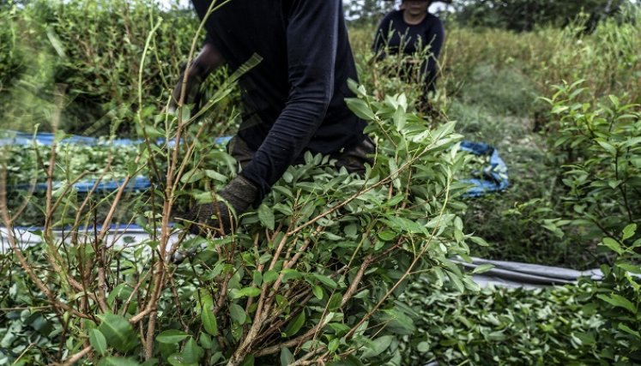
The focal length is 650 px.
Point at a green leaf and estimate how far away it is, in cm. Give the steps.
Position in the image: (208, 314)
Edges: (202, 290), (214, 336)
Size in pixels = √((214 - 202)² + (336 - 290)²) = 48 px
Real size ≈ 10.3 cm
Distance from the camera = focal length · real size / size in pixels = 650 · 10.3 / 48 = 139.5 cm
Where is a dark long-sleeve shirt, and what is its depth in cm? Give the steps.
Position in the image: (412, 39)
Edges: (380, 23), (438, 54)
Size in pixels = √((438 - 380)² + (54 - 23)²) = 66 px
Real size ≈ 42.0 cm
Distance from the camera = focal length · real size / size in pixels = 650 · 42.0 / 66 = 413.6 cm
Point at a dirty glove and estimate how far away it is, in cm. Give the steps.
Position in the image: (220, 209)
Edges: (192, 233), (253, 183)
Size in pixels = √((253 - 192)² + (233 - 183)²) = 79 px
Real size ≈ 20.0 cm
Distance from the camera = focal length · real size / size in pixels = 650 · 20.0 / 79 = 164.6 cm
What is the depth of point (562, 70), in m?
4.14
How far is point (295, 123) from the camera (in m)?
1.75
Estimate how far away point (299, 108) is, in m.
1.76
